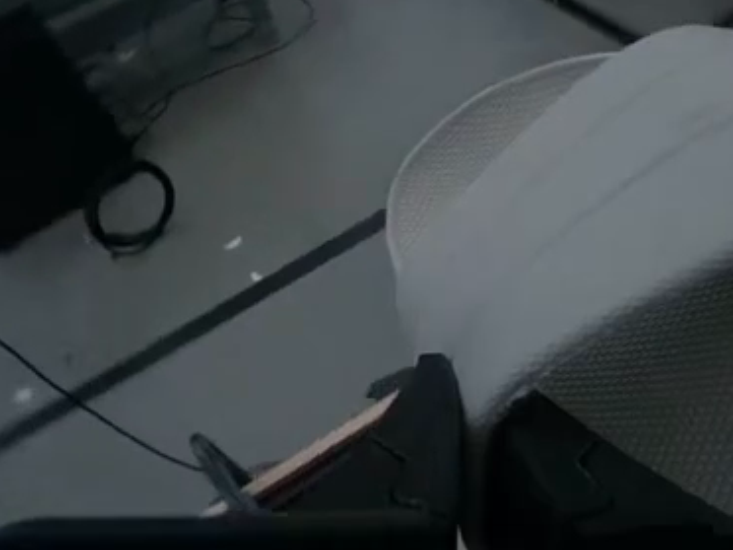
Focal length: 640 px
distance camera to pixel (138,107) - 2731 millimeters
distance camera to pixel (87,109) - 2213 millimeters
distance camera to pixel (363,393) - 1595 millimeters
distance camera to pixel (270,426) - 1605 millimeters
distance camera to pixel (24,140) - 2146 millimeters
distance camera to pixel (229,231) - 2108 millimeters
